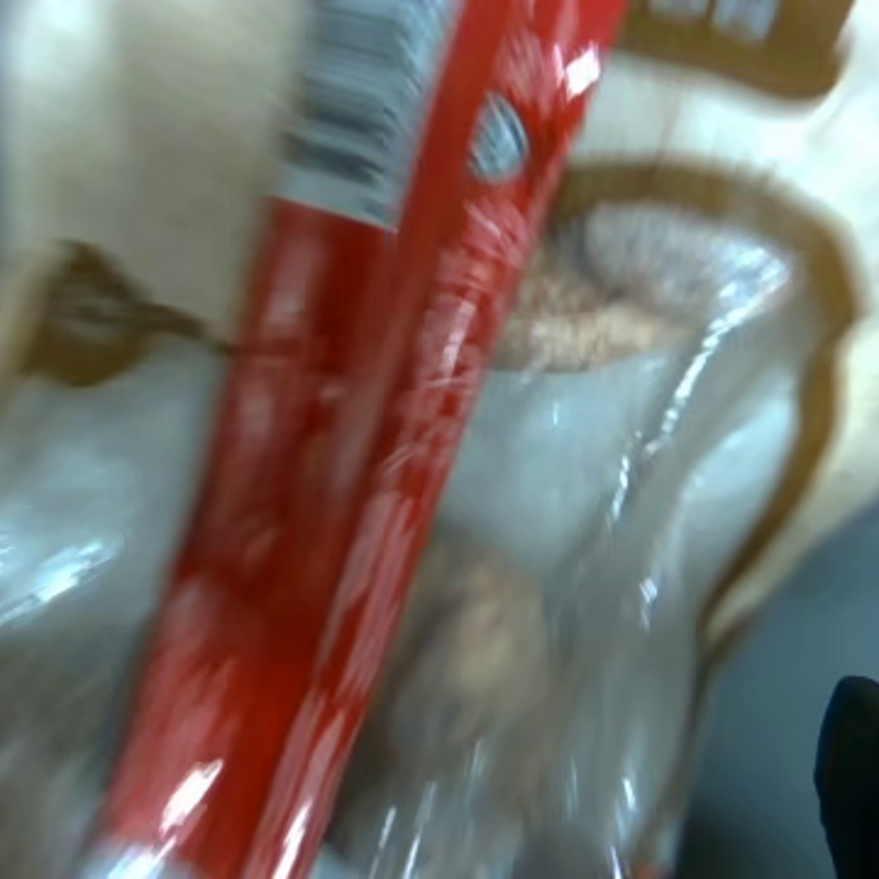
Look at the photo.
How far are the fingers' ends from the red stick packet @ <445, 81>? 7.3 centimetres
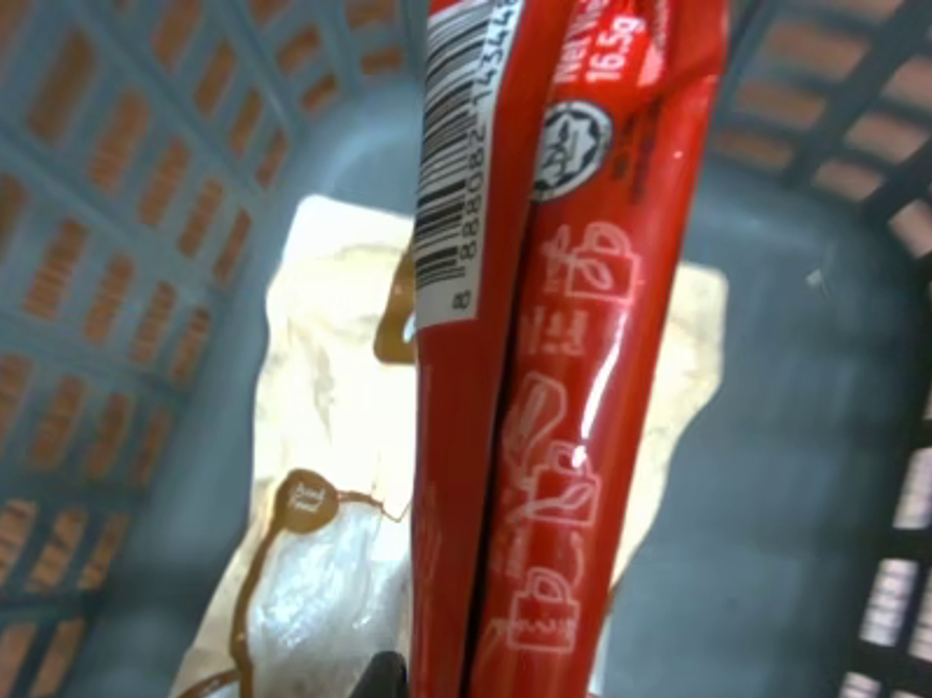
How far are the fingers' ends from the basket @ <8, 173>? 14.6 centimetres
